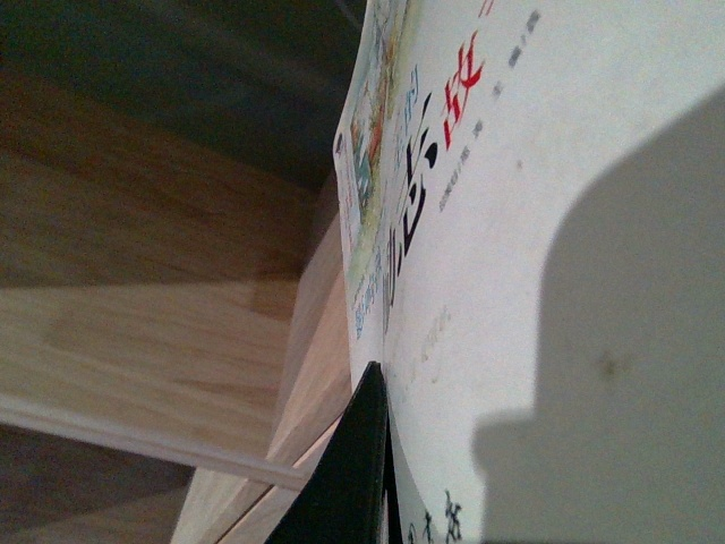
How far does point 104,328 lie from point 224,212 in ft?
0.567

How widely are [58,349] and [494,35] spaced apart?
29.8 centimetres

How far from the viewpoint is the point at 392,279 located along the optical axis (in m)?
0.097

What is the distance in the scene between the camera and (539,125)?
57 millimetres

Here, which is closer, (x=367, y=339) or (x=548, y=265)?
(x=548, y=265)

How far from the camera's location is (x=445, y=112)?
0.082m

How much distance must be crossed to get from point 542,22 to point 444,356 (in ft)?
0.160

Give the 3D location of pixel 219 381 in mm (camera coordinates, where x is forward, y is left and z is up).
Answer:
(306, 97, -71)

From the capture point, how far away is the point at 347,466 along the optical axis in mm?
68

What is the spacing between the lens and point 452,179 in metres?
0.075

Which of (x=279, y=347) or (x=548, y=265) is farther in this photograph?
(x=279, y=347)

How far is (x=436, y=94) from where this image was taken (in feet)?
0.287

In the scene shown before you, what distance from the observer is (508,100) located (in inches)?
2.52

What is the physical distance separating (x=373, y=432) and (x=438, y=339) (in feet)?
0.063

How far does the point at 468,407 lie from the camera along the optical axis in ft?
0.203

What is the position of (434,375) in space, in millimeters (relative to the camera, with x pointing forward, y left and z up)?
(71, -11, -16)

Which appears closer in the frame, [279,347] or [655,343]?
[655,343]
